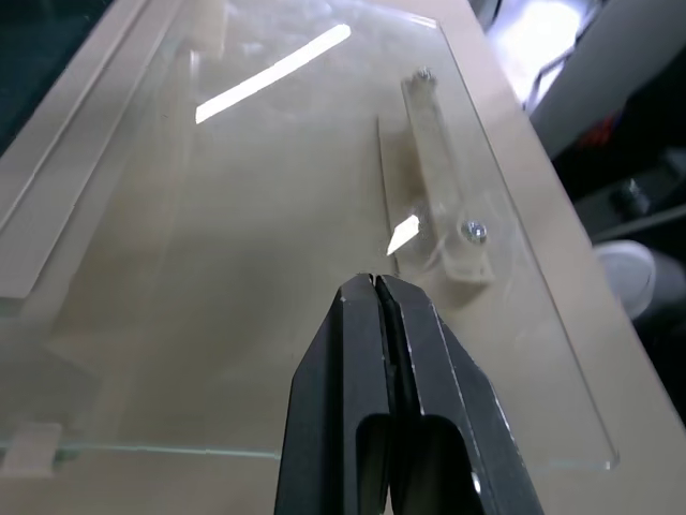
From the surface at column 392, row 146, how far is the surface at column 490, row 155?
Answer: Estimated: 6.5 centimeters.
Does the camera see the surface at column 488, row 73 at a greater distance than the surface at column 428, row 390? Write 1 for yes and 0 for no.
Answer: 1
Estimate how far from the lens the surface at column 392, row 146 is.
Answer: Depth: 22.0 centimeters.
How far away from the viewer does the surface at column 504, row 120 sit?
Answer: I'd estimate 27.3 centimeters.
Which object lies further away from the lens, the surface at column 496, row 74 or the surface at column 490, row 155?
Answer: The surface at column 496, row 74 lies farther out.
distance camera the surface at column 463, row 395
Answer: That's 6.2 centimeters.
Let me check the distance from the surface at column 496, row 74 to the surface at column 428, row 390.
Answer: Roughly 30.8 centimeters.
